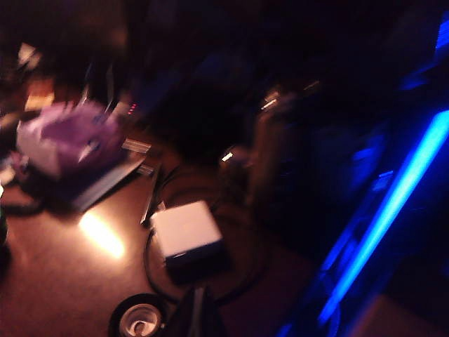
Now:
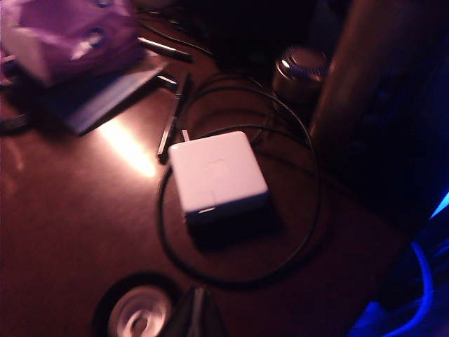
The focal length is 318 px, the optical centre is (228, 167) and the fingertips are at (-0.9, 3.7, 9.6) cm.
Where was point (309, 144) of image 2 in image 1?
[247, 207]
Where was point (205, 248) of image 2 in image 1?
[179, 283]
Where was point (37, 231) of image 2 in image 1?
[55, 281]
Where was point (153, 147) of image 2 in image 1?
[136, 218]
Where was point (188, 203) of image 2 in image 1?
[167, 251]
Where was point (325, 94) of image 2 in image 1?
[251, 175]
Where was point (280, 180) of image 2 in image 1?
[231, 233]
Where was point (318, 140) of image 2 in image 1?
[253, 205]
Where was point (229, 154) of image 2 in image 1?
[195, 216]
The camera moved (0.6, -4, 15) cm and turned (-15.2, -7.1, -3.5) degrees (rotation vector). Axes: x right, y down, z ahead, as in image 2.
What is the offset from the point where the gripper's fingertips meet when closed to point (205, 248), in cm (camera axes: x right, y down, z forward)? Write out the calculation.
Match in image 1: (179, 283)
Lens distortion: small
With the camera's turn undone = (179, 283) rotated by (15.2, 7.1, 3.5) degrees = (217, 191)
Parallax in y = 191 - 248 = -57 px
Pixels from centre = 191 - 167 = 24 px
Depth = (focal length * move down - pixels from centre * move ahead) / parallax = (318 * (-4) - 24 * 15) / (-57) = (-1272 - 360) / (-57) = -1632 / (-57) = 28.6 cm
Right of the camera = (x - centre x) * depth / focal length = (205 - 228) * 28.6 / 318 = -2.1 cm
Down from the camera = (y - centre y) * depth / focal length = (248 - 167) * 28.6 / 318 = 7.3 cm
From the fingertips = (right, down, depth) - fingertips = (-2.1, 7.3, 28.6) - (-0.9, 3.7, 9.6) = (-1.2, 3.6, 19.0) cm
Between the fingers? no
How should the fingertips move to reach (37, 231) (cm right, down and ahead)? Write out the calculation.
Match in image 1: (55, 281)
Lens distortion: small
With the camera's turn undone = (55, 281) rotated by (15.2, 7.1, 3.5) degrees = (107, 180)
Parallax in x = 107 - 37 = 70 px
Pixels from centre = 107 - 228 = -121 px
Depth = (focal length * move right - pixels from centre * move ahead) / parallax = (318 * 0.6 - (-121) * 15) / 70 = (190.8 - (-1815)) / 70 = 2005.8 / 70 = 28.7 cm
Right of the camera ≈ -17.1 cm
Down from the camera ≈ 5.7 cm
From the fingertips = (right, down, depth) - fingertips = (-17.1, 5.7, 28.7) - (-0.9, 3.7, 9.6) = (-16.2, 2.0, 19.1) cm
Between the fingers? no
